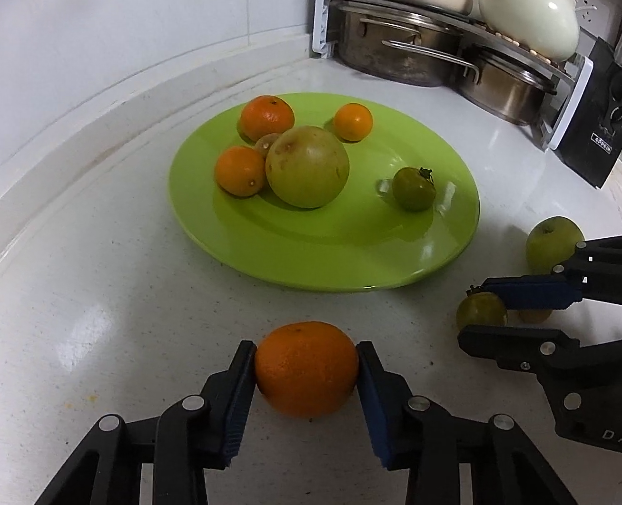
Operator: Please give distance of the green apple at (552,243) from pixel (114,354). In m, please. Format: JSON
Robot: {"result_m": 0.266}
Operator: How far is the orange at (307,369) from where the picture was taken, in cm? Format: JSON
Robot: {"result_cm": 9.2}
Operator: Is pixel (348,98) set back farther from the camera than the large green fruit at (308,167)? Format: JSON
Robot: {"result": true}
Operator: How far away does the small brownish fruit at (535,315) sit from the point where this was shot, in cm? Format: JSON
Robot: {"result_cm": 13.8}
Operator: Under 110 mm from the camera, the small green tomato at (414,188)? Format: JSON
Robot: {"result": false}
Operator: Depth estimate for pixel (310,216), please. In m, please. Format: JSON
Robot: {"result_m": 0.178}
